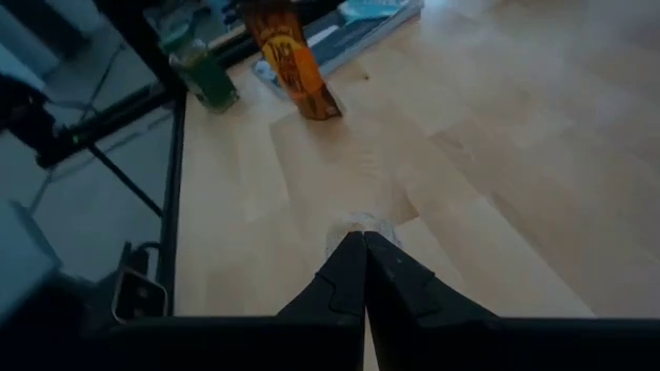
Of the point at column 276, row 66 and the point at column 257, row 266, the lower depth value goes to the point at column 257, row 266.
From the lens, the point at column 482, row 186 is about 23 centimetres away.
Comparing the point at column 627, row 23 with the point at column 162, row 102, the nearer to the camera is the point at column 627, row 23.
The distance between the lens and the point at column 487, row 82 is 30 centimetres.
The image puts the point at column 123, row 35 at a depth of 50 centimetres.
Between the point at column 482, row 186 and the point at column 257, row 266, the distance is 18 centimetres.
